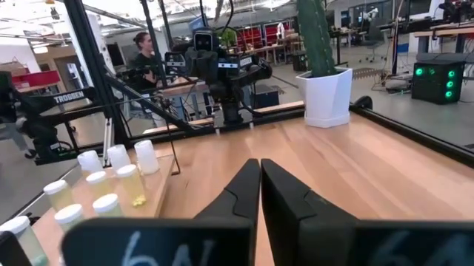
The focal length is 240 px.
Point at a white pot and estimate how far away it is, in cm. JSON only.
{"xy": [324, 91], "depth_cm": 62.5}
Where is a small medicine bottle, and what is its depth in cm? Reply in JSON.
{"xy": [106, 205], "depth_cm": 30.9}
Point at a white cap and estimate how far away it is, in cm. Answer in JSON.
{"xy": [17, 224], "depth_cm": 26.0}
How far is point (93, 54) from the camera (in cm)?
69.3
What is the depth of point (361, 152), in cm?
48.7
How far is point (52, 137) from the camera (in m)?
0.771
